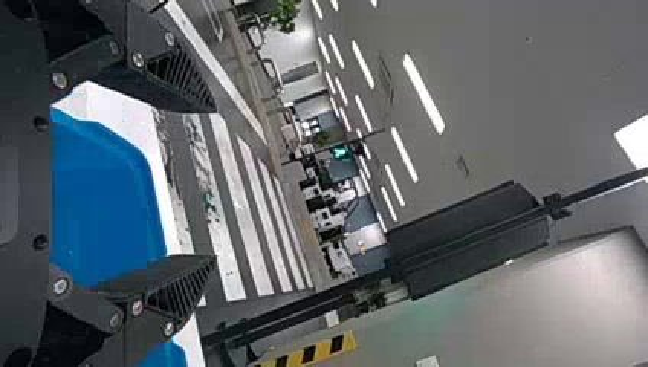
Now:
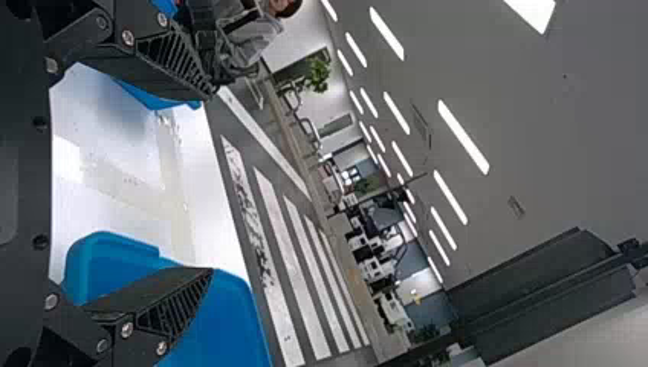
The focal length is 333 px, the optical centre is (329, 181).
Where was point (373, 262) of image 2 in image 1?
[325, 212]
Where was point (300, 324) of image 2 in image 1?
[244, 263]
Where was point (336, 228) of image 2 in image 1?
[291, 176]
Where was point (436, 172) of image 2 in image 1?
[394, 128]
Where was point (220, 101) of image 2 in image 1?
[171, 21]
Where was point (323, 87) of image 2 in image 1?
[289, 28]
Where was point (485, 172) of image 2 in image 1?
[440, 131]
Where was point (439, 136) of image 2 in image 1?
[402, 94]
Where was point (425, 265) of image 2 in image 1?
[374, 220]
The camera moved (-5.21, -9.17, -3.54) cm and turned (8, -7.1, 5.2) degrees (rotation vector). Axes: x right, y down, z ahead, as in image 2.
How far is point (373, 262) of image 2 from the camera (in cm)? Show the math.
Match in image 1: (325, 212)
Lens distortion: small
With the camera's turn undone = (325, 212) rotated by (-8, 7.1, -5.2) degrees = (372, 259)
Disparity in y = 259 − 262 = -3 px, too small to triangulate
Depth ≈ 958.7 cm
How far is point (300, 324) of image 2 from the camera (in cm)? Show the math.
Match in image 1: (244, 263)
Lens distortion: small
With the camera's turn undone = (244, 263) rotated by (-8, 7.1, -5.2) degrees = (294, 318)
Disparity in x = 294 − 300 = -6 px, too small to triangulate
Depth ≈ 306.9 cm
